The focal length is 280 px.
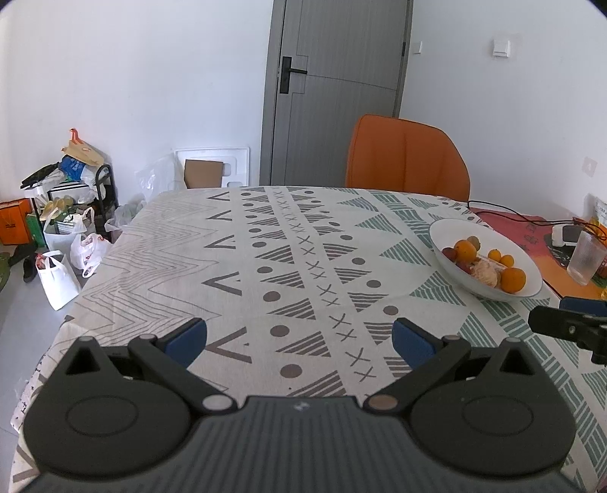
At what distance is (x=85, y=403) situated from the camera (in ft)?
0.153

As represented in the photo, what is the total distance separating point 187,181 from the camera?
1.591m

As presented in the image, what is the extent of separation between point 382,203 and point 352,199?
6.2 cm

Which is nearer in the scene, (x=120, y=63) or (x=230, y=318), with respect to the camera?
(x=230, y=318)

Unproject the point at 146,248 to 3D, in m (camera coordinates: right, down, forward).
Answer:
(-0.212, -0.007, 0.347)

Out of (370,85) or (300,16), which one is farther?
(370,85)

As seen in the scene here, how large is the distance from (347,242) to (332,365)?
7.92 inches

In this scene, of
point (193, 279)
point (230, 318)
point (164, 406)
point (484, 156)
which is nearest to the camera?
point (164, 406)

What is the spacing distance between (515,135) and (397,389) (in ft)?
3.952

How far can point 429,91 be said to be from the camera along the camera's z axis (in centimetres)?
128.8

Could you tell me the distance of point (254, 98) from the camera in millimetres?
1453

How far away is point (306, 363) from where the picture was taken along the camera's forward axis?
0.762 feet

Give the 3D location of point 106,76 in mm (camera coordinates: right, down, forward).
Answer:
(-1174, -1069, 1134)

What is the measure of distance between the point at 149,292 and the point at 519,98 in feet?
4.226

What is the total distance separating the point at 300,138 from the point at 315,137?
0.093 meters

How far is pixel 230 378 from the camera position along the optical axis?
20.9cm

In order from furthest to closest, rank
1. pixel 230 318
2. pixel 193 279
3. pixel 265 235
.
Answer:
pixel 265 235
pixel 193 279
pixel 230 318

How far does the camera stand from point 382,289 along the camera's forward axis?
12.80 inches

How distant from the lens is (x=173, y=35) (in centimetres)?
112.4

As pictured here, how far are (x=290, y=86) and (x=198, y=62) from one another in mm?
568

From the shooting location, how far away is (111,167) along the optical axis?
146.0cm

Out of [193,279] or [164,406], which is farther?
[193,279]

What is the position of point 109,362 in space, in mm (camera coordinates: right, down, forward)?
(-57, 33, 65)
